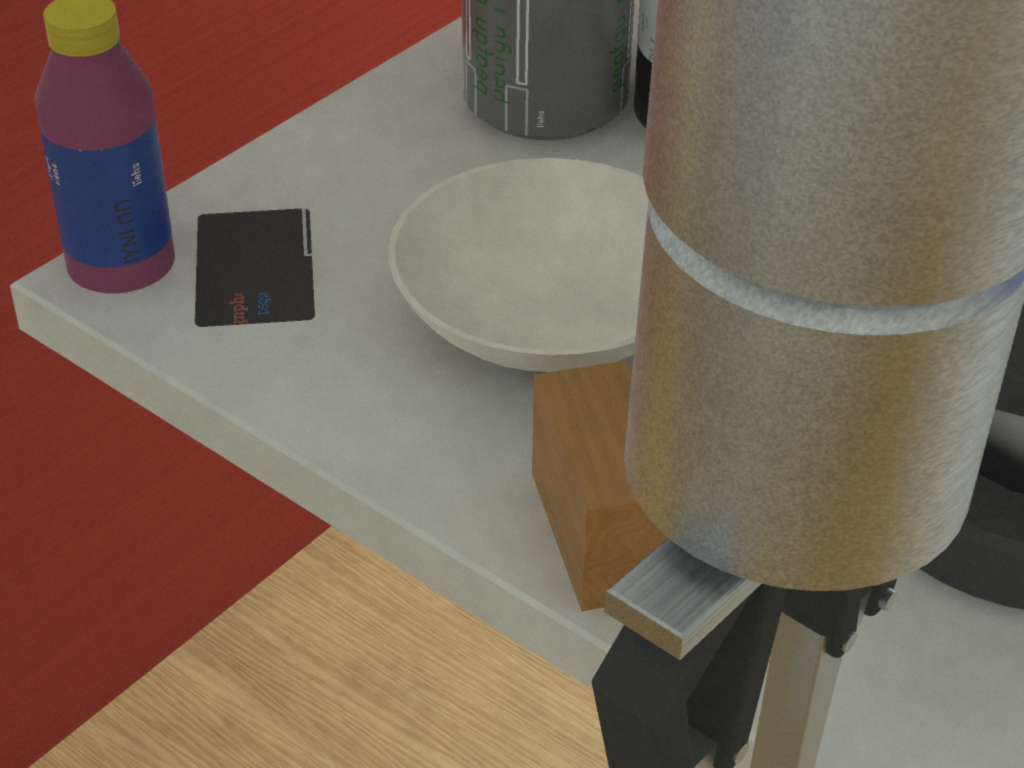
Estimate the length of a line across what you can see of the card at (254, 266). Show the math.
Real span ≈ 5.3 cm
Edges: (196, 270), (311, 264)
Span in pixels = √((311 - 196)² + (270 - 264)²) = 115 px
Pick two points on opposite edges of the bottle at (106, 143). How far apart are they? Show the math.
Real span ≈ 5.0 cm
Edges: (44, 153), (158, 136)
Span in pixels = √((158 - 44)² + (153 - 136)²) = 115 px
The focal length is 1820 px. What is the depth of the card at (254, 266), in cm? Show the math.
Depth = focal length · real span / span in pixels = 1820 · 5.3 / 115 = 83.9 cm
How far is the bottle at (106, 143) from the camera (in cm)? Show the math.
Depth = focal length · real span / span in pixels = 1820 · 5.0 / 115 = 79.1 cm
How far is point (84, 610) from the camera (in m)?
1.557
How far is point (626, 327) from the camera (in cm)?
81.3
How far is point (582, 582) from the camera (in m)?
0.681
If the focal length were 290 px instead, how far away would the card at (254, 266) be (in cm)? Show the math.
Depth = focal length · real span / span in pixels = 290 · 5.3 / 115 = 13.4 cm
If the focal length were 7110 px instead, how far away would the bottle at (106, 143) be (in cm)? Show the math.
Depth = focal length · real span / span in pixels = 7110 · 5.0 / 115 = 309.1 cm
